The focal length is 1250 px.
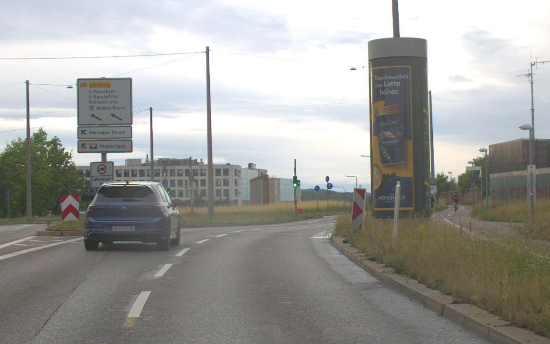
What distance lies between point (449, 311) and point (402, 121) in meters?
16.8

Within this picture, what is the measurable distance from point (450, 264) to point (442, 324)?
2.30 metres

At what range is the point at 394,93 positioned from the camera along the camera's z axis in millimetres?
29905

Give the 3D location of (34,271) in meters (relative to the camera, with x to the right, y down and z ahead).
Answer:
(-4.00, 1.64, 20.66)

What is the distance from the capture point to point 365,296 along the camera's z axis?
16.7m

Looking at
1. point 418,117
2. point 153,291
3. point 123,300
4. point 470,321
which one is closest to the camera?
point 470,321

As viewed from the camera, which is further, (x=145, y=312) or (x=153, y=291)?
(x=153, y=291)

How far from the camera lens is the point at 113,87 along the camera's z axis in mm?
47831

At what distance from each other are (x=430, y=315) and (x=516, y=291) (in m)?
1.58

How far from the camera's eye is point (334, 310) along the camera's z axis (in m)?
14.5

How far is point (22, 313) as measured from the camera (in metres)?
13.8

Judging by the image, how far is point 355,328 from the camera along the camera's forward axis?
41.8 feet

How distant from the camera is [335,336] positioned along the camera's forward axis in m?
12.1

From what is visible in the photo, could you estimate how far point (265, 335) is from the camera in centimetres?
1212

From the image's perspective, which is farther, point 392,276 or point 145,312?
point 392,276

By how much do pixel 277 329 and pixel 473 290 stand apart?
2762mm

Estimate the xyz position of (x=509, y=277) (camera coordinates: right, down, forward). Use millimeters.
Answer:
(2569, 1147, 13671)

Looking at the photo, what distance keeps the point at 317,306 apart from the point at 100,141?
110 ft

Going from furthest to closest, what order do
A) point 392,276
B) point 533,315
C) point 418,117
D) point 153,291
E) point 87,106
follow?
1. point 87,106
2. point 418,117
3. point 392,276
4. point 153,291
5. point 533,315

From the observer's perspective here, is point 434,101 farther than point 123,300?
Yes

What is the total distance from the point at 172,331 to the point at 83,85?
119 ft

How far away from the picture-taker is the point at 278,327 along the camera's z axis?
12.8 m

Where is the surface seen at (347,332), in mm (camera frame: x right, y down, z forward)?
(719, 1583, 12373)
